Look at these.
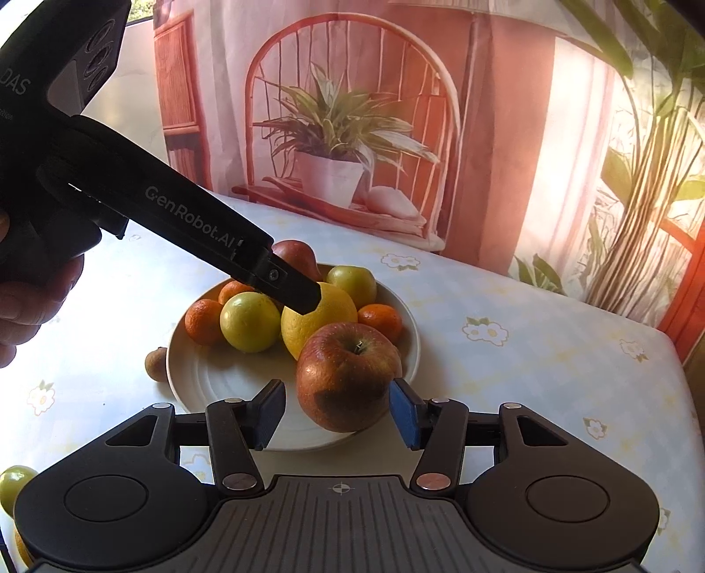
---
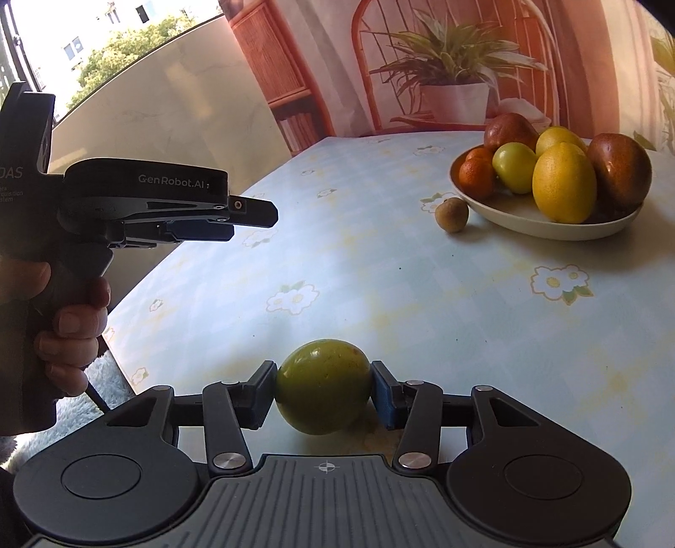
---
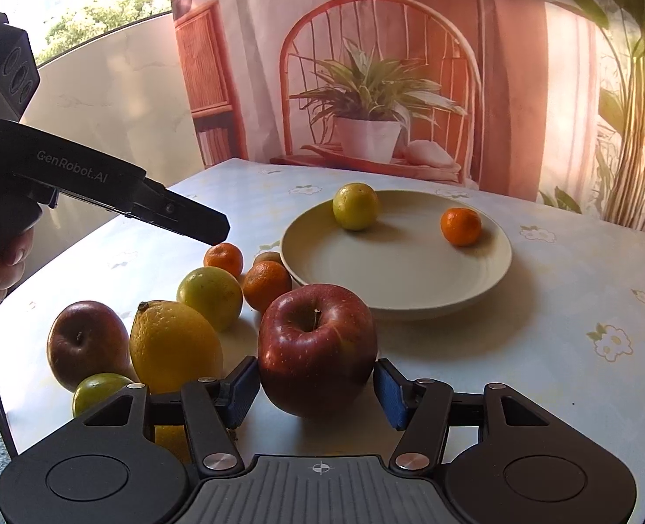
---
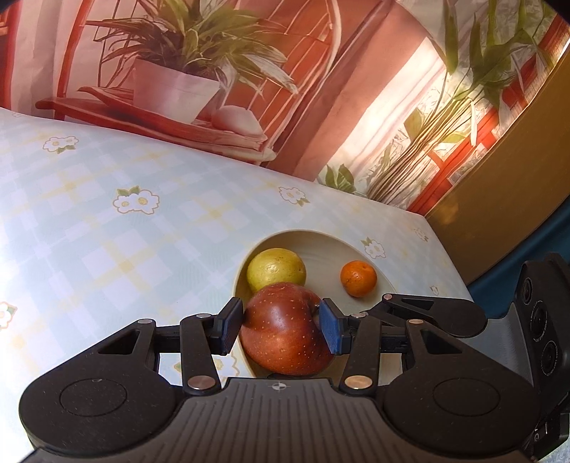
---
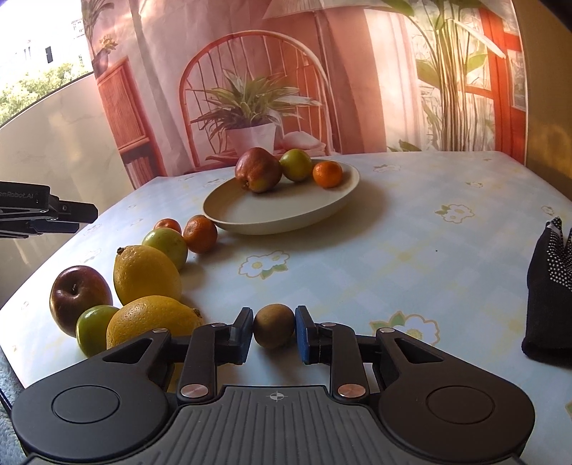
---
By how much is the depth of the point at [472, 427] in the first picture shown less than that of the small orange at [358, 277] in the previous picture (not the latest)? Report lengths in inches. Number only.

6.7

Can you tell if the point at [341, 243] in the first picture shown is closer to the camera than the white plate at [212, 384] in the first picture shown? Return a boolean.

False

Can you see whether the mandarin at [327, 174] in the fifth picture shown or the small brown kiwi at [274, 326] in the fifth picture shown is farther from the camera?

mandarin

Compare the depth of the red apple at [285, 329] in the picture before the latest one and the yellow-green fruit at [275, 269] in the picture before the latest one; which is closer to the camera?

red apple

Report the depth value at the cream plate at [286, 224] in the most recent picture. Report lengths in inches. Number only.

9.7

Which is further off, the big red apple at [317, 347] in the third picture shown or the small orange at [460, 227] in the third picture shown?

small orange

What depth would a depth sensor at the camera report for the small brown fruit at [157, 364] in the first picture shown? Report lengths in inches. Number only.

8.9

